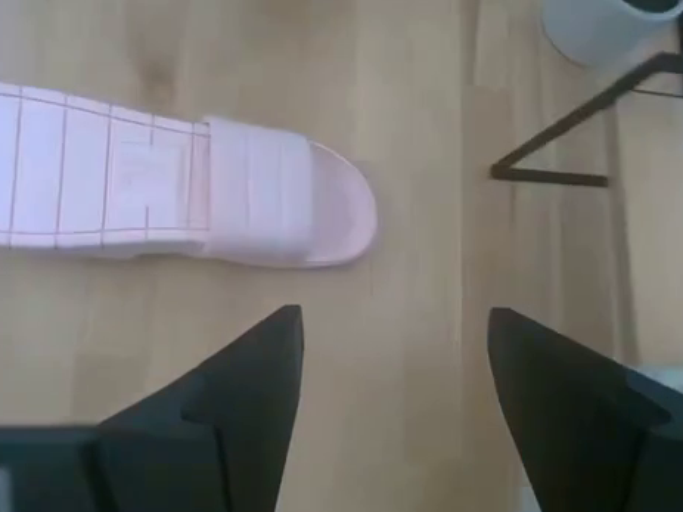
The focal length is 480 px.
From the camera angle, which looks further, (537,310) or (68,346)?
(537,310)

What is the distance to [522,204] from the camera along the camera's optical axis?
40.8cm

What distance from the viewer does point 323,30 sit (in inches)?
15.82

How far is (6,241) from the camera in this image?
27.5 centimetres

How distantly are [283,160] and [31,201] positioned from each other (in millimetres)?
149

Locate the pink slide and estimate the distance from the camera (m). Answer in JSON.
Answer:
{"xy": [137, 174], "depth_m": 0.296}

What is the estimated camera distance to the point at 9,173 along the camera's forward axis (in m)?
0.28

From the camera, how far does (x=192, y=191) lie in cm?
30.5

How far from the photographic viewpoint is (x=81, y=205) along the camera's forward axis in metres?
0.29

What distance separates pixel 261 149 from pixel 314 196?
48 millimetres

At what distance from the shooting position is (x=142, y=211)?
29.5 cm

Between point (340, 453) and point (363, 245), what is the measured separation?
6.09 inches

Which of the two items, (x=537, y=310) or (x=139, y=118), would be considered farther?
(x=537, y=310)

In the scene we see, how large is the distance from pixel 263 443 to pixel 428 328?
315mm

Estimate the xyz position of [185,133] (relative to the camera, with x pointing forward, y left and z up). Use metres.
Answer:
(0.309, 0.099, 0.078)

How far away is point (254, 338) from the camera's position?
0.289 ft

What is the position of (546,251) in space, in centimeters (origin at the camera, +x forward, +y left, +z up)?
(40.6, -17.6, 0.4)

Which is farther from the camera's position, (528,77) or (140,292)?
(528,77)
